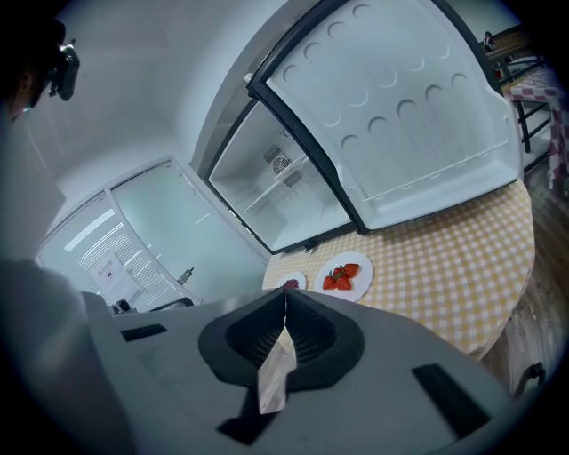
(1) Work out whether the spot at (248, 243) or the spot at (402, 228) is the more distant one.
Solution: spot at (248, 243)
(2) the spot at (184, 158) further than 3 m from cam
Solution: No.
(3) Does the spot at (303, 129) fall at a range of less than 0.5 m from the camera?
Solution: Yes.
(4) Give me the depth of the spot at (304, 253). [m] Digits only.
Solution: 0.527
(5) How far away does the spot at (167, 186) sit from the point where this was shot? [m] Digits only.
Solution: 1.356
